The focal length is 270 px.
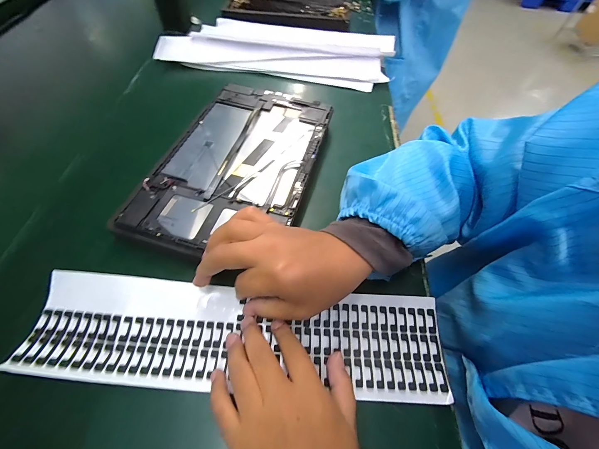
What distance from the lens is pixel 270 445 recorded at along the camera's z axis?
0.15 m

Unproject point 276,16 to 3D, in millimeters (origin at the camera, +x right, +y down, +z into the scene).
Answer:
(-43, -391, 510)

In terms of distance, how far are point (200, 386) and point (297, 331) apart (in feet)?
0.27

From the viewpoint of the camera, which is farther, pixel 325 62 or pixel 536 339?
pixel 325 62

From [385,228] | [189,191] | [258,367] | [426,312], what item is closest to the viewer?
[258,367]

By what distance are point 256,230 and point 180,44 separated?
1.421ft

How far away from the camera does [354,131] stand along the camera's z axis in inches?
14.86

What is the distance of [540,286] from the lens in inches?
7.12

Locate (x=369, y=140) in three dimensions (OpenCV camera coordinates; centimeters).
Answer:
(9.5, -11.3, 36.5)

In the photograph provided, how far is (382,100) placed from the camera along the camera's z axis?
410 mm

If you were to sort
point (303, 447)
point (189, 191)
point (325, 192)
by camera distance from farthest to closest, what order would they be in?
point (325, 192)
point (189, 191)
point (303, 447)

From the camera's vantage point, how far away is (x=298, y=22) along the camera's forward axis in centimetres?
50.0

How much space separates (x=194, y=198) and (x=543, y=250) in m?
0.28

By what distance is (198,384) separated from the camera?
0.650 ft

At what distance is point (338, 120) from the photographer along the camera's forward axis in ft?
1.25

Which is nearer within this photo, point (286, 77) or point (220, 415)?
point (220, 415)

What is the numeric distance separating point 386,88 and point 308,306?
0.38m

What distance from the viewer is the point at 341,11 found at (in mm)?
516

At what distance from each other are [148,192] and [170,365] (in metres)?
0.15

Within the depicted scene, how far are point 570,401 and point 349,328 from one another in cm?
13.1

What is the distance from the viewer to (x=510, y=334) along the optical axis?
173 mm

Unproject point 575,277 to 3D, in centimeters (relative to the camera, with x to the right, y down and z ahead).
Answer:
(16.6, 3.2, 16.3)

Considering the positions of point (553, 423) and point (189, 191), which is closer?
point (553, 423)
